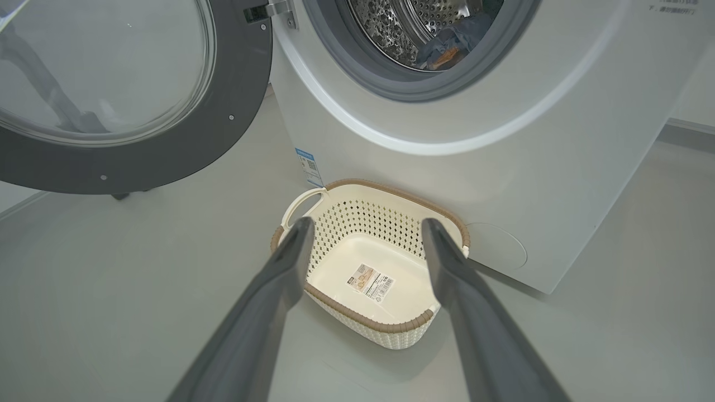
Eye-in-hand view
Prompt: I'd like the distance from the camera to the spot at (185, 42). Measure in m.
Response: roughly 0.342 metres

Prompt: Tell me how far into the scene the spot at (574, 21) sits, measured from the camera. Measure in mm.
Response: roughly 229 millimetres

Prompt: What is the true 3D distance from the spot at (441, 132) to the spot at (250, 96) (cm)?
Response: roughly 30.0 centimetres

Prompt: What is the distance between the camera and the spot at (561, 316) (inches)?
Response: roughly 16.8 inches

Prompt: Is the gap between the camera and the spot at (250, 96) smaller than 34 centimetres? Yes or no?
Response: no

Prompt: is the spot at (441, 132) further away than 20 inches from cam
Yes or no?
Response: no

